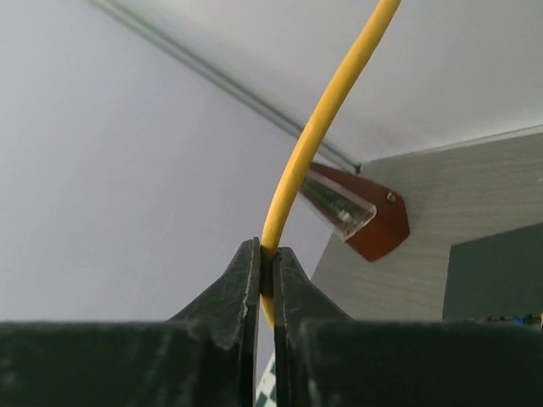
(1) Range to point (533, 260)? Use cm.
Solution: 41.1 centimetres
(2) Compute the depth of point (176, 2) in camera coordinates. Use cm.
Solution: 69.2 centimetres
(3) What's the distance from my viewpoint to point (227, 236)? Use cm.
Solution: 85.6 centimetres
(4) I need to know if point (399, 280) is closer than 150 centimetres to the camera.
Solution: Yes
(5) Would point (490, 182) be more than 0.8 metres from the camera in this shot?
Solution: No
